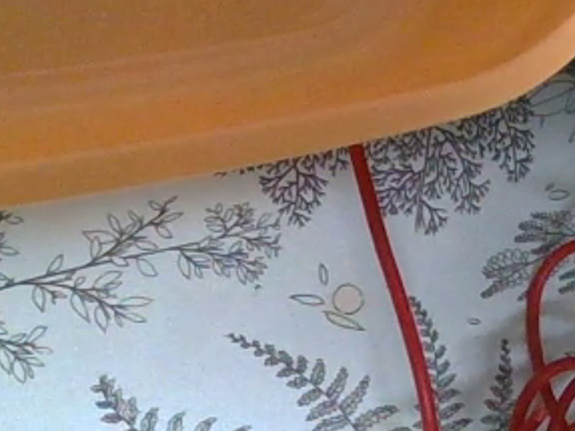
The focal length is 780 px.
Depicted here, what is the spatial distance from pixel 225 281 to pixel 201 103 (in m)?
0.04

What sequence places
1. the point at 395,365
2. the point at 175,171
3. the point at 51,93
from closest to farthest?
1. the point at 175,171
2. the point at 51,93
3. the point at 395,365

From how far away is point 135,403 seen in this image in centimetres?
17.1

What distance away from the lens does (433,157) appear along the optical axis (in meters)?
0.18

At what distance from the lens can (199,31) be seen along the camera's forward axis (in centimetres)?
16.7

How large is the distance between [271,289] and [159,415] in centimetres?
3.6

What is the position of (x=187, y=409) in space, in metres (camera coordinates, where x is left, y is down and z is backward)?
(0.021, 0.042, -0.174)

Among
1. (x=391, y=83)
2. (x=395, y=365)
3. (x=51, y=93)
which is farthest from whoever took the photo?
(x=395, y=365)

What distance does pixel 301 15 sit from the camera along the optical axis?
0.17 m

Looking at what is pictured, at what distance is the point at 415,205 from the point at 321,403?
5.1 centimetres

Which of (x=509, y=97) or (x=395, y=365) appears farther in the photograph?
(x=395, y=365)

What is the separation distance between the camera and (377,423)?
0.18m

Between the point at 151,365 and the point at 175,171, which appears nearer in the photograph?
the point at 175,171

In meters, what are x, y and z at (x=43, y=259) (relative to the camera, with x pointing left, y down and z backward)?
(0.049, 0.009, -0.166)

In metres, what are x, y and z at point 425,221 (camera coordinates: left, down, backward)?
(-0.033, 0.001, -0.185)

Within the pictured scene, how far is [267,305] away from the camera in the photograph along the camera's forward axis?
0.581 ft

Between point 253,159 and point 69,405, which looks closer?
point 253,159

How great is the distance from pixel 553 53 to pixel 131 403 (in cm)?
11.2

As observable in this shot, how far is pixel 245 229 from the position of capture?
0.574 ft

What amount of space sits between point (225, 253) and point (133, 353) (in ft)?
0.09

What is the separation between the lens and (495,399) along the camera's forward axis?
19.1 cm

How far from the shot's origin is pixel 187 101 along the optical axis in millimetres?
165

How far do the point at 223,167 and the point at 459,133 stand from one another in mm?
93
